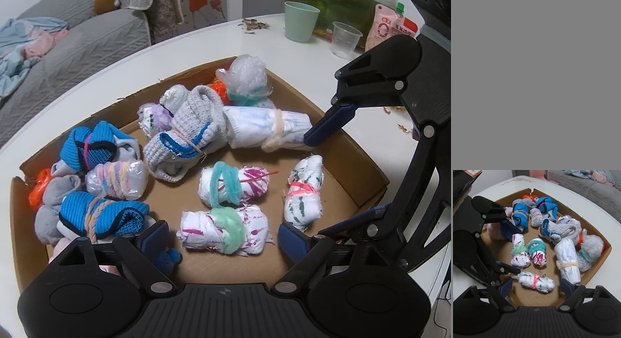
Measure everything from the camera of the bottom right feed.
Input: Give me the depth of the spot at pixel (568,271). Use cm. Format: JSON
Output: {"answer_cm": 15.5}
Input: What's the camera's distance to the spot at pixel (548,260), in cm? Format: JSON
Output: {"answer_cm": 20.7}
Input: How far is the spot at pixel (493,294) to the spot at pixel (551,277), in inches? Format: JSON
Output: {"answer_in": 5.4}
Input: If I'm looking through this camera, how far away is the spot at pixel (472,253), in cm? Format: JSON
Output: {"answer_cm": 10.0}
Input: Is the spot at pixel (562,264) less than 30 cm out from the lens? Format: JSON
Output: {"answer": true}
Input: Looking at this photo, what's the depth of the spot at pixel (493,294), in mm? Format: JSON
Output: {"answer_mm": 72}
